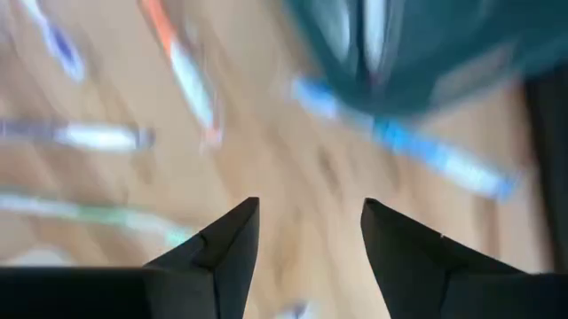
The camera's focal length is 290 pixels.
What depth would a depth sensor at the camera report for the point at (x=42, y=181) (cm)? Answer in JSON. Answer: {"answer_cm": 23.3}
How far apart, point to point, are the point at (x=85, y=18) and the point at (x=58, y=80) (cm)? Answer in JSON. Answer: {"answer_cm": 5.1}
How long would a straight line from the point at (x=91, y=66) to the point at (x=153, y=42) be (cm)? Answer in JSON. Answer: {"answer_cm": 5.0}
